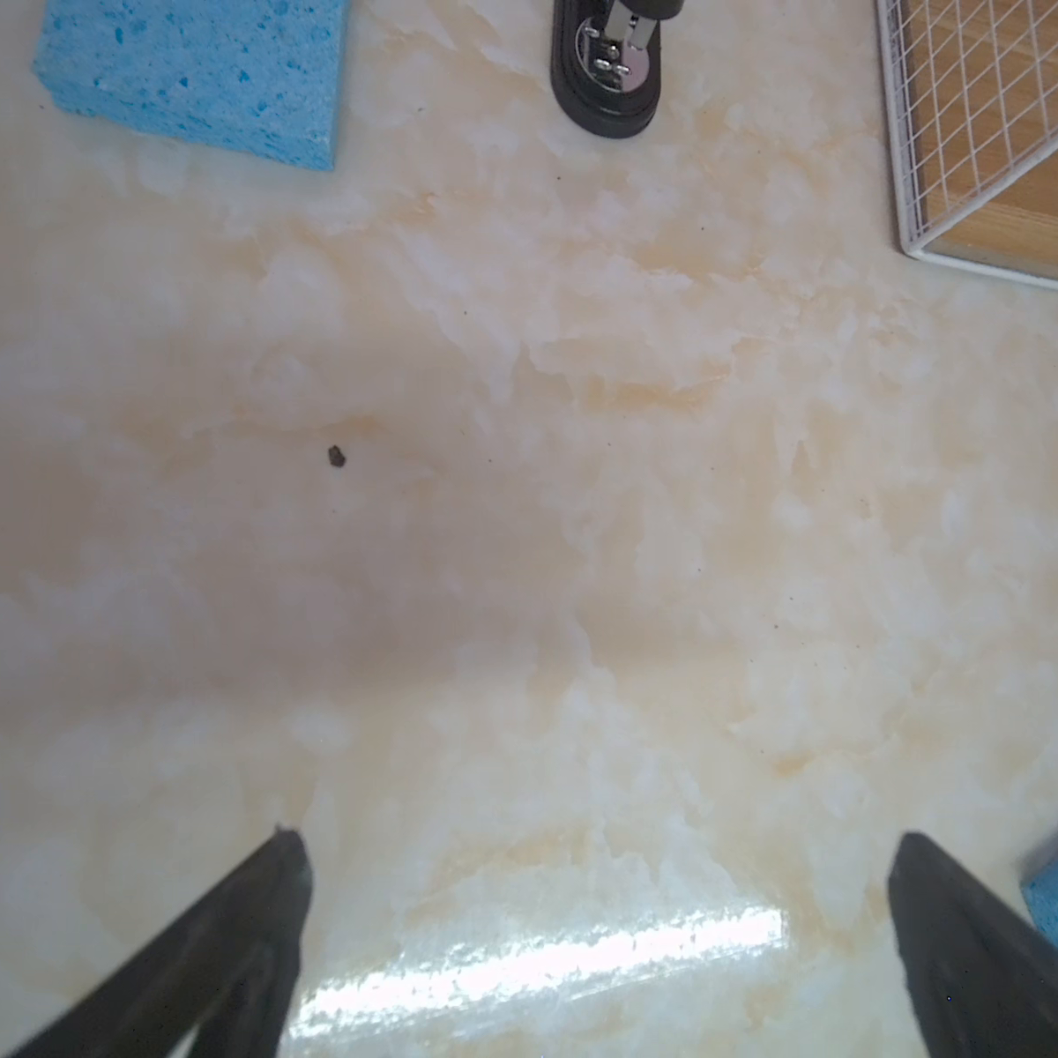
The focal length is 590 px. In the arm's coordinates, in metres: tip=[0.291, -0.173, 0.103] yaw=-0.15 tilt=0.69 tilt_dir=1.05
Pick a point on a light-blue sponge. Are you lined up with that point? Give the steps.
Light-blue sponge: at (207, 71)
Spot straight below the gripper: (500, 756)
Gap right in the picture ≈ -0.092 m
Gap up in the picture ≈ 0.190 m
Picture right, in the arm's axes = (cos(yaw), sin(yaw)) = (cos(-0.15), sin(-0.15)) = (0.989, -0.149)
Picture up, in the arm's axes = (-sin(yaw), cos(yaw)) = (0.149, 0.989)
Move = gap right * picture right + gap up * picture up = -0.092 * (0.989, -0.149) + 0.190 * (0.149, 0.989) = (-0.063, 0.202) m
Goal = tip + move = (0.291, -0.173) + (-0.063, 0.202) = (0.228, 0.029) m
Distance to move = sqrt((-0.063)^2 + 0.202^2) = 0.212 m
Lined up (within 0.02 m)? 0.212 >= 0.02, so no
